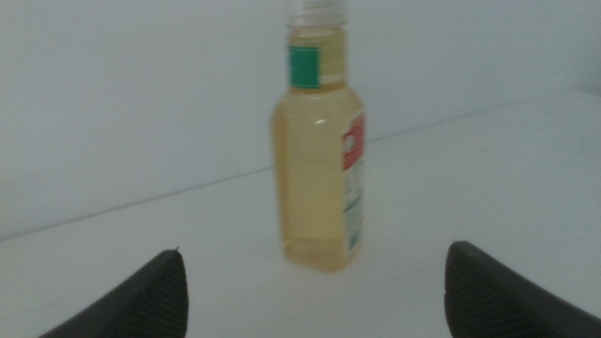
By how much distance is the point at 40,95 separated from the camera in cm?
37.4

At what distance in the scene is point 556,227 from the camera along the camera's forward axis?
383 mm

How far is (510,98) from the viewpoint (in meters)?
0.612

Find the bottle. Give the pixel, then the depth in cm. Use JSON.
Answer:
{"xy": [319, 169], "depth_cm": 28.8}

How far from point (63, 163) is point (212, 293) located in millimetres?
204

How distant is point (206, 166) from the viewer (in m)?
0.470

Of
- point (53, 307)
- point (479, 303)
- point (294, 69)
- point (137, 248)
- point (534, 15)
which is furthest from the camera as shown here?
point (534, 15)

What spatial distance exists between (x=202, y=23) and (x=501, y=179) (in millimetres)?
351

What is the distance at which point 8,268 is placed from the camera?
0.363 metres

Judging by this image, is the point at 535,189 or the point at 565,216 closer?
the point at 565,216

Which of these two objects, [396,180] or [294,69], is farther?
[396,180]

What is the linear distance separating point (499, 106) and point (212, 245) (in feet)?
1.503

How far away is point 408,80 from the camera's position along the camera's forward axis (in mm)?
528

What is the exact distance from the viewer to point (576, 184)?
442 mm

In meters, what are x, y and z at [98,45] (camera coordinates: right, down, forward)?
(-0.177, -0.108, 0.374)

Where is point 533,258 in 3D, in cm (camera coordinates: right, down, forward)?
(19.1, 7.3, 35.0)

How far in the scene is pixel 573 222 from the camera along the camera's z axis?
385mm

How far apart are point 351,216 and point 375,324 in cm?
7.8
